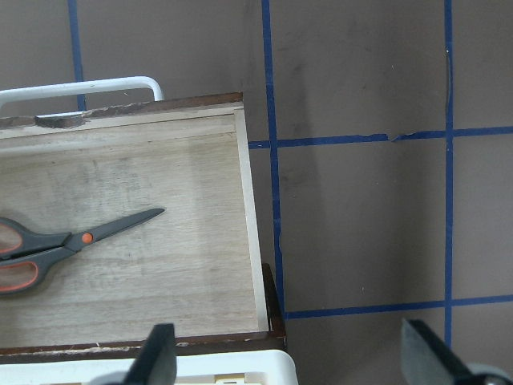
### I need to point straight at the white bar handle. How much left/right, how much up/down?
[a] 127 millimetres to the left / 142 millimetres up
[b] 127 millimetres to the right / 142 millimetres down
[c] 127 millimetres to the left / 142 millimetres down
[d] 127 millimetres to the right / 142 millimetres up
a

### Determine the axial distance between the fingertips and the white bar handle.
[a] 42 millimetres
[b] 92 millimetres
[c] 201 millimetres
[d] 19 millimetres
c

